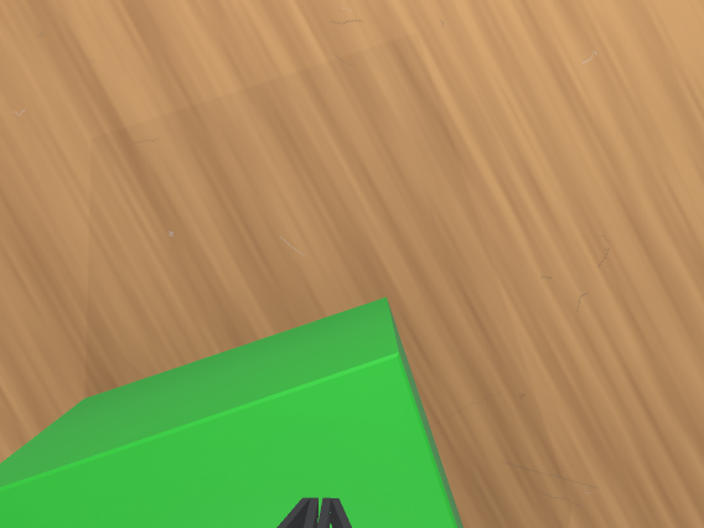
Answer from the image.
Please say whether the surface at (694, 93) lies to the right of the robot's hand.
[A] Yes [B] No
[A] Yes
From the wrist camera, does the surface at (40, 222) show up left or right of the gripper?
[A] right [B] left
[B] left
As viewed from the wrist camera, by how much is the surface at (40, 222) above or below the gripper's line?
[A] 5.0 cm up [B] 5.0 cm down
[A] 5.0 cm up
Question for the scene: gripper goes 8 cm ahead in its facing direction — is the surface at (694, 93) still beyond it?
[A] Yes [B] No
[A] Yes
